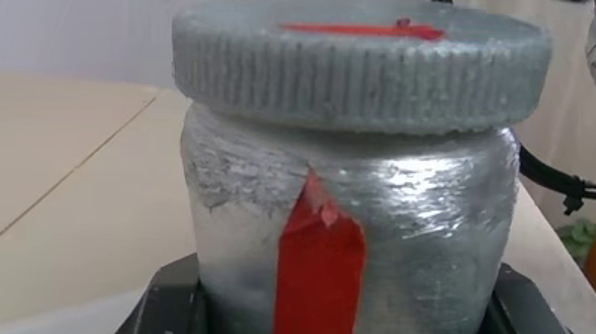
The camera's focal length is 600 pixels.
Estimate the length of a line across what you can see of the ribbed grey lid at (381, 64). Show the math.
Actual span ≈ 4.1 cm
Opposite edges: (174, 55), (545, 72)
Span in pixels = sqrt((545 - 174)^2 + (72 - 55)^2) = 371 px
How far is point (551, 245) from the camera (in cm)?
36.4
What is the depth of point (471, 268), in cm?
6.8
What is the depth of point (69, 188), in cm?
42.1
